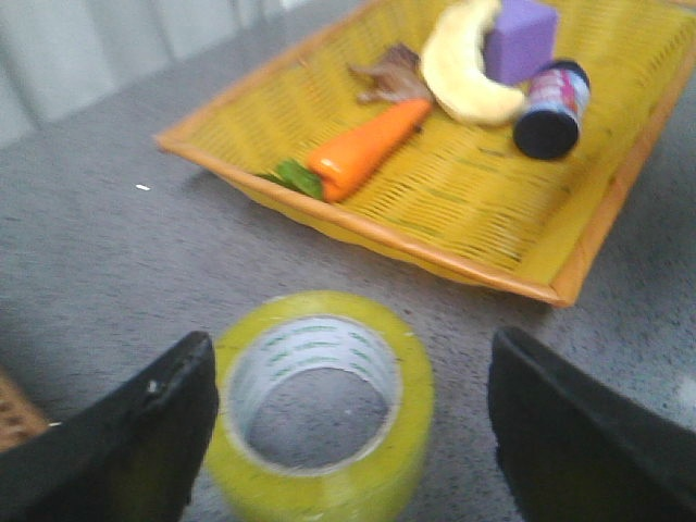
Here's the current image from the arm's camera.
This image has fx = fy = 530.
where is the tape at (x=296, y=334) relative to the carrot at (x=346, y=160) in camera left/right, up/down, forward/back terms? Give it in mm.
26 mm to the left, 107 mm down and 101 mm back
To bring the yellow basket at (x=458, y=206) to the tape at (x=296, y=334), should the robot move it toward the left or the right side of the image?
left
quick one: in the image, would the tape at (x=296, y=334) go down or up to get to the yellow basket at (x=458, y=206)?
up
